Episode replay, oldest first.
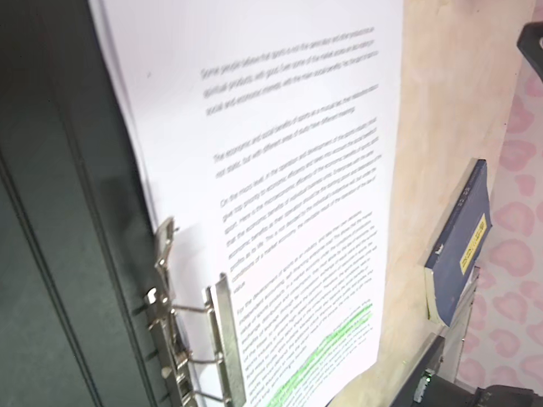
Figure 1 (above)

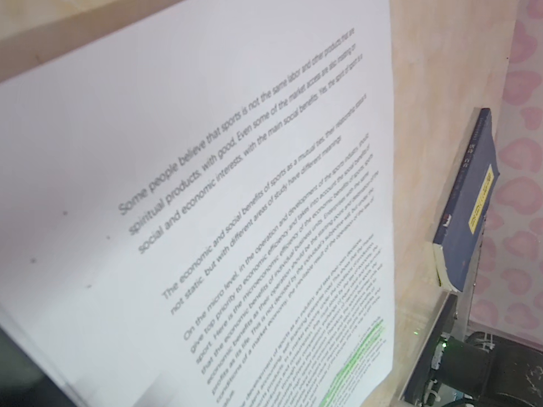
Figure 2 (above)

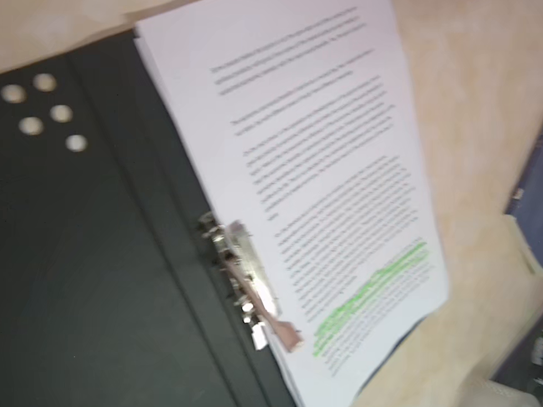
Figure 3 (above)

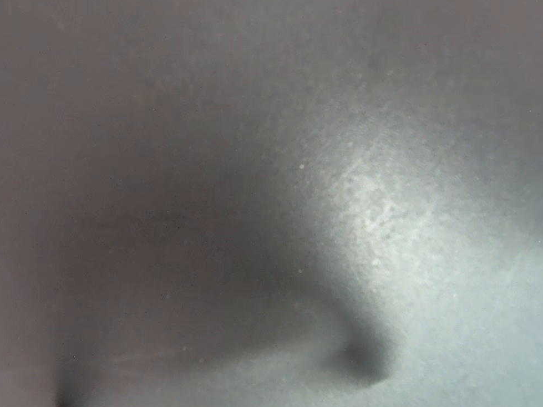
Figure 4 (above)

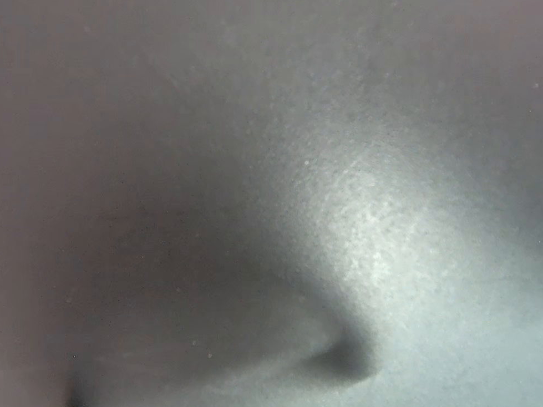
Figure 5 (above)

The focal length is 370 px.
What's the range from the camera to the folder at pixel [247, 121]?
7 centimeters
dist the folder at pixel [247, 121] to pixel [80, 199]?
4 centimeters
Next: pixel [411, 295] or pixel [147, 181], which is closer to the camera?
Pixel [147, 181]
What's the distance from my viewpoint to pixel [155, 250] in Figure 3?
21 centimeters
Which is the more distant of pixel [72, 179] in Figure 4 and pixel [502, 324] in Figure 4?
Pixel [502, 324] in Figure 4
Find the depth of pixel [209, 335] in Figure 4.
9 centimeters
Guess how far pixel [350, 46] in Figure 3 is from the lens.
29 centimeters
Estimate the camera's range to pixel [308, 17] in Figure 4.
7 centimeters
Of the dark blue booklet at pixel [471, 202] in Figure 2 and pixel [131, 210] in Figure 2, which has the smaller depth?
Pixel [131, 210] in Figure 2
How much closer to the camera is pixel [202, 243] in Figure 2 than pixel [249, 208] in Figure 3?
12 centimeters
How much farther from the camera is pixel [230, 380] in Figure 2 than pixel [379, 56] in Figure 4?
8 centimeters
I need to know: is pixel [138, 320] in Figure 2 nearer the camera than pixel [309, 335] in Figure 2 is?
Yep
